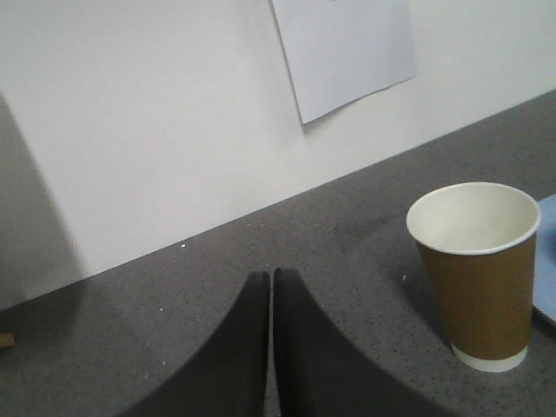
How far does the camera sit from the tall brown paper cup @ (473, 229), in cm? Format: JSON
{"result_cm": 35.0}
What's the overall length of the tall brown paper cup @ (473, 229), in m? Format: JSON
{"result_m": 0.144}
